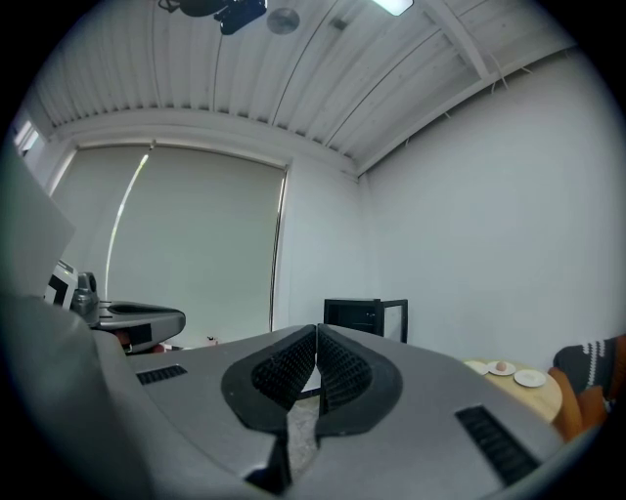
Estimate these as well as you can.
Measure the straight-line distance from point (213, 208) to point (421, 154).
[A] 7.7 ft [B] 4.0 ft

A

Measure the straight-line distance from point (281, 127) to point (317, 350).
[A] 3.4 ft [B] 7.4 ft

B

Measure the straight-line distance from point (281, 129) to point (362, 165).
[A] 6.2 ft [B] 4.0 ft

B

